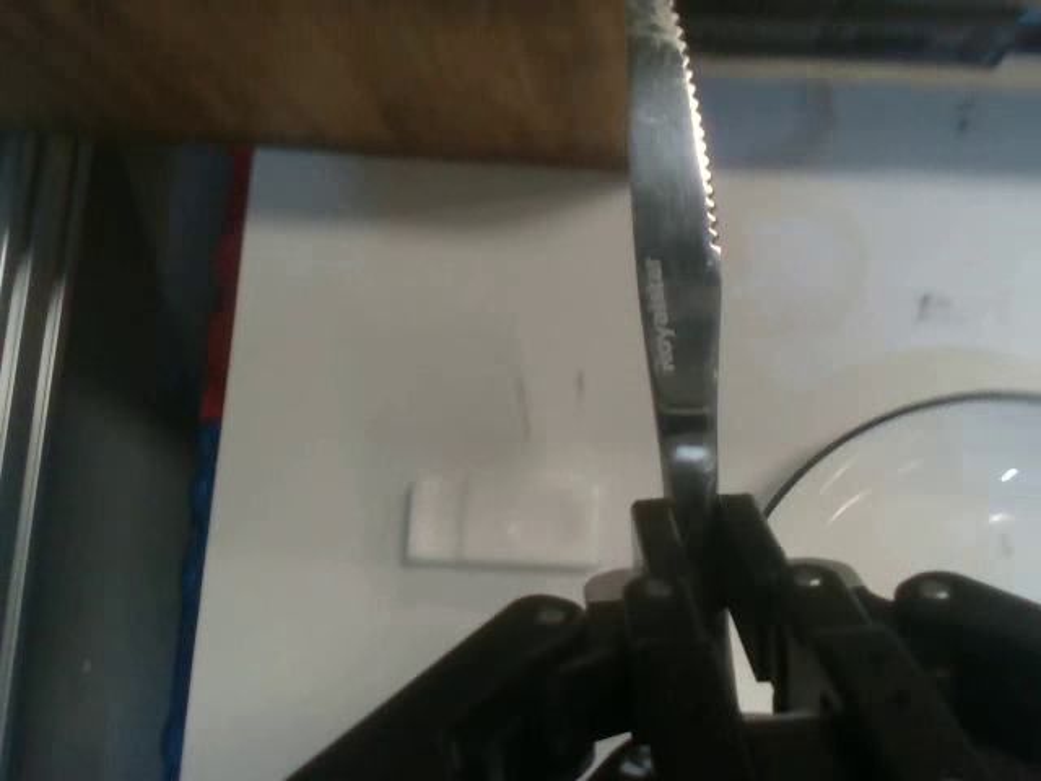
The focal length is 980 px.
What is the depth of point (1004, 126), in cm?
36.8
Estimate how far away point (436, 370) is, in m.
0.387
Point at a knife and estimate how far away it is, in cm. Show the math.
Pixel: (670, 308)
Edge pixels: (638, 277), (719, 269)
Apparent size = sqrt((719 - 638)^2 + (277 - 269)^2) = 81 px
Actual size: about 1.4 cm
Distance from the camera = focal length * actual size / apparent size = 980 * 1.4 / 81 = 16.9 cm
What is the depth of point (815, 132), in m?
0.378
